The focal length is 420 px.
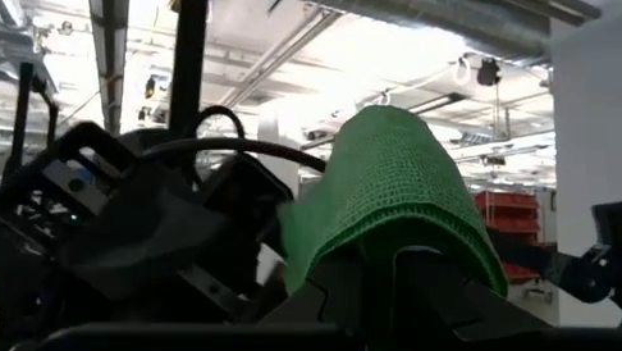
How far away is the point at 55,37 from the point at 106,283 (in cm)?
441.0

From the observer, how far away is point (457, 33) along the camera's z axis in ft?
10.333

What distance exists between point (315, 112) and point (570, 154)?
2.952 m

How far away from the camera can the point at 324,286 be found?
71mm

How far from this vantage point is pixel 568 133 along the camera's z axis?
2.970 metres

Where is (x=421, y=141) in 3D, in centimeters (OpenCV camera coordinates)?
(3.1, -1.0, 11.6)

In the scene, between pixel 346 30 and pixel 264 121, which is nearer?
pixel 346 30

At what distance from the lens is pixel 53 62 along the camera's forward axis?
12.888 feet

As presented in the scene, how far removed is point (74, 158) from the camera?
0.207 metres

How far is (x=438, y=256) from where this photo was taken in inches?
3.25

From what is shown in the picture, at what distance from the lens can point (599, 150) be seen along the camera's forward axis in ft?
9.094

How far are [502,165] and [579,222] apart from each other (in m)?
2.761

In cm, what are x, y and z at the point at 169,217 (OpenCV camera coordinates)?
(-6.4, 1.9, 19.2)

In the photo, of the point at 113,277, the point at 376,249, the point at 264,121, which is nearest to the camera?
the point at 376,249

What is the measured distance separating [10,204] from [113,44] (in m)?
3.182

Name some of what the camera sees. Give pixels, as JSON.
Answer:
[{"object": "green bandage", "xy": [389, 195]}]

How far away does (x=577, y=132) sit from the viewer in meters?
2.915

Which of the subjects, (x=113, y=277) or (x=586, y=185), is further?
(x=586, y=185)
